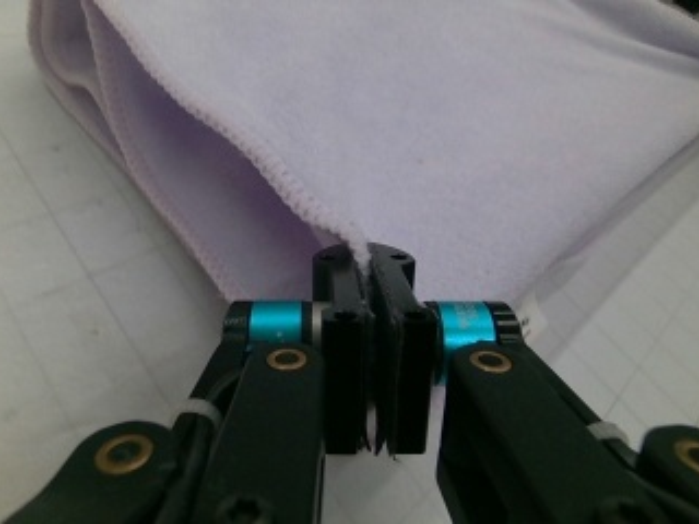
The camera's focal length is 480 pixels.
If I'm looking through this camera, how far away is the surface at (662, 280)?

~214 mm

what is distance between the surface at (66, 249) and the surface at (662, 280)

~230 mm

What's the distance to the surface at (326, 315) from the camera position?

~78 mm

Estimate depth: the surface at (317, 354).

~70 mm

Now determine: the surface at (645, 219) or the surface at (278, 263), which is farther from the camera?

the surface at (645, 219)

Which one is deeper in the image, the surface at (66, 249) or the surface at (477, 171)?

the surface at (477, 171)

